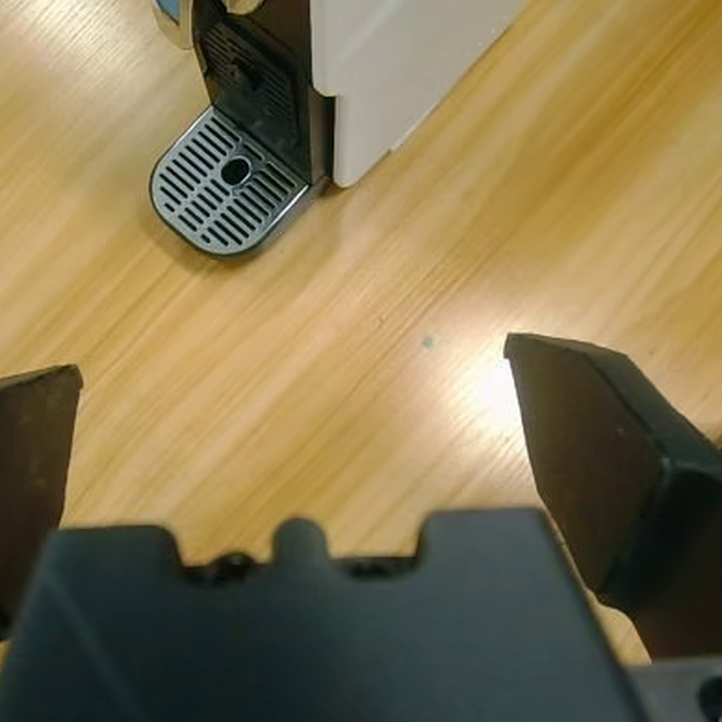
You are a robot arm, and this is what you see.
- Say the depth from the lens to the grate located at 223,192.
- roughly 34.0 cm
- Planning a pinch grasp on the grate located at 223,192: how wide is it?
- roughly 8.4 cm
